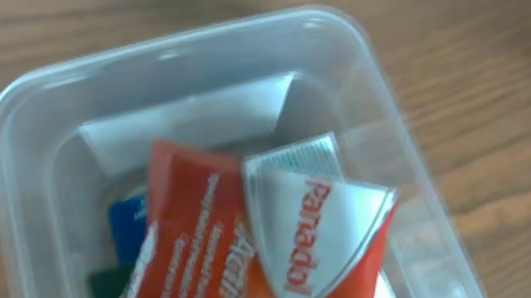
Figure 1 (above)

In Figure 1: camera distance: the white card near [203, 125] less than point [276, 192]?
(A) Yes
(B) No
B
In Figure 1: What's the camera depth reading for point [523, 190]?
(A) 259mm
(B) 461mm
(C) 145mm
A
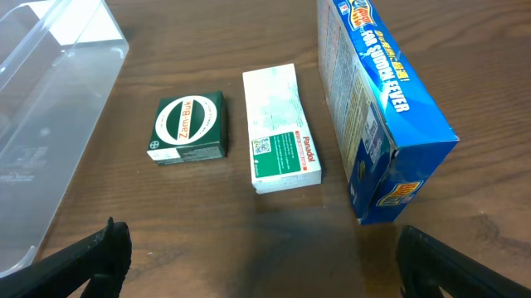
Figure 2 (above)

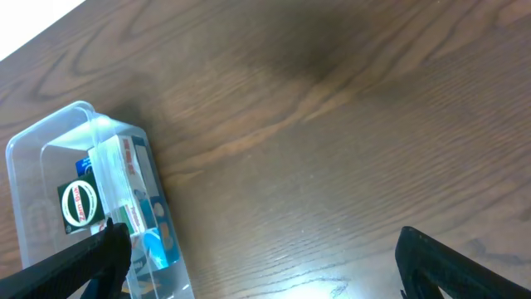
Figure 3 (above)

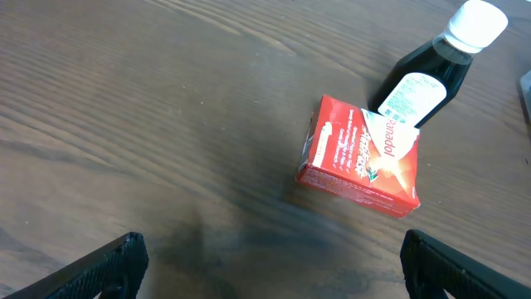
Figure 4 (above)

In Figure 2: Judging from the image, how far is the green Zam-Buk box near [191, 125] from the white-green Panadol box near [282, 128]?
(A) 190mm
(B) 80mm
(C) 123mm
B
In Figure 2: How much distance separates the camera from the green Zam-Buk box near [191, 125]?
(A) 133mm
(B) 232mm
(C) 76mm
B
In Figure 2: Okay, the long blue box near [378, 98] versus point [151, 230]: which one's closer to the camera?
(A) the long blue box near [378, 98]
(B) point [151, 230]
A
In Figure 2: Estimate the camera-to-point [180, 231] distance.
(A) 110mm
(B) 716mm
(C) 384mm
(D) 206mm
D
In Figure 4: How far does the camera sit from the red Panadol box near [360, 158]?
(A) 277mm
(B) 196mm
B
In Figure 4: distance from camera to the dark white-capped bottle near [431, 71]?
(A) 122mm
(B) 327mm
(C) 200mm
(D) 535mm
C
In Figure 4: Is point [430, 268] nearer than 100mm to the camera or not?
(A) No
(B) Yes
B
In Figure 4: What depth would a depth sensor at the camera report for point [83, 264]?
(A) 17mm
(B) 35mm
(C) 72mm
C
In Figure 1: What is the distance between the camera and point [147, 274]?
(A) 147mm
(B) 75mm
A
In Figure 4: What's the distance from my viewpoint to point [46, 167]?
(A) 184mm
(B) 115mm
A
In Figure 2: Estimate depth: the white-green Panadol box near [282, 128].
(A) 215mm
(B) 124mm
A
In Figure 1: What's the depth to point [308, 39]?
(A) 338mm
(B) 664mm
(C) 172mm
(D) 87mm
C
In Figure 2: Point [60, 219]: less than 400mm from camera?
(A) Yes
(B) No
A
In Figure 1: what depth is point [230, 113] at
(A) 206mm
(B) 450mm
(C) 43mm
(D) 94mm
A
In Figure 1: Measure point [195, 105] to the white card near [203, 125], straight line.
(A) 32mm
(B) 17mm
B
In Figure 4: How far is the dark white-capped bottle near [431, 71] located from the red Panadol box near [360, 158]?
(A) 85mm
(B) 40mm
A
